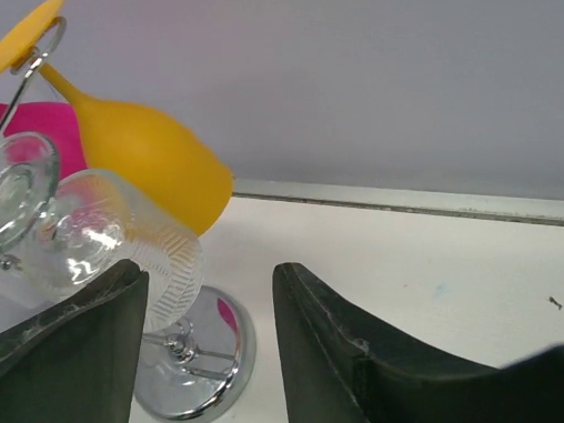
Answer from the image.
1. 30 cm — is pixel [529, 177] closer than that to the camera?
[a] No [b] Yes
a
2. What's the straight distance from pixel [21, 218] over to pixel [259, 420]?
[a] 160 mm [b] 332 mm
b
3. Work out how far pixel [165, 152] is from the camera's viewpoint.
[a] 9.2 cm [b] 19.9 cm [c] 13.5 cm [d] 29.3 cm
d
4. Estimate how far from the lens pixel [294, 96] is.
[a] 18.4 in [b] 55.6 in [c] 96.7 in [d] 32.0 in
a
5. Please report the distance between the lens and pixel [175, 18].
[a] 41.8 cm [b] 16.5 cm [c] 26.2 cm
a
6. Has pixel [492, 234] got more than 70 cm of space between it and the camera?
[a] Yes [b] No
b
